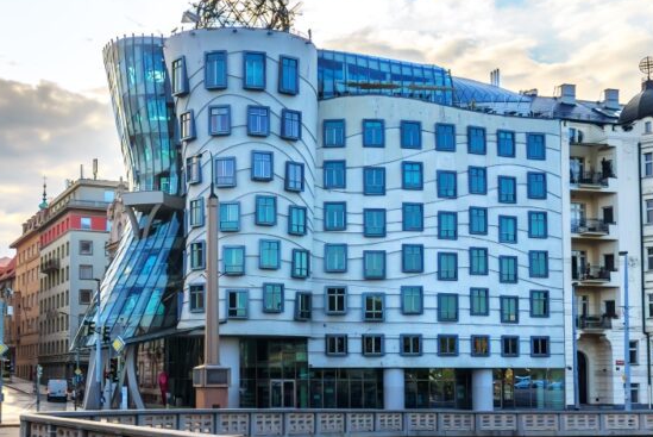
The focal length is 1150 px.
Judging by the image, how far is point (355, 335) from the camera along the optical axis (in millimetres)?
64967

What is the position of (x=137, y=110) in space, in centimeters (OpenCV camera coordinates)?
(-1203, -688, 7260)

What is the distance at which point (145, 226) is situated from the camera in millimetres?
70873

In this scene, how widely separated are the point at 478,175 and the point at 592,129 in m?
9.26

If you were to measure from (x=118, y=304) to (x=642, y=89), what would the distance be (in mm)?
37209

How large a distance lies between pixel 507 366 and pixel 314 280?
12525 mm

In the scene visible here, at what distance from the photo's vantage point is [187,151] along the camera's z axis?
64.0 meters

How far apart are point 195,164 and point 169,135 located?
8924mm

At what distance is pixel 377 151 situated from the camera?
2618 inches

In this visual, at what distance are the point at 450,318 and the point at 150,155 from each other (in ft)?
70.2

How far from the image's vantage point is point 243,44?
62.6m

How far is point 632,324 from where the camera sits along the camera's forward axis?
70.4 metres

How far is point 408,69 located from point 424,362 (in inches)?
895

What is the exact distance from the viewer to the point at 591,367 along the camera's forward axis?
72423 mm

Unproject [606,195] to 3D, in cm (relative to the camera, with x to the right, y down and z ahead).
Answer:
(1734, -143, 7248)

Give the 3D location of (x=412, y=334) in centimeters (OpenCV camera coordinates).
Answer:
(482, 650, 6569)

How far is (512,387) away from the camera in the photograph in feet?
223

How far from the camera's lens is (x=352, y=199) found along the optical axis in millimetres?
65970
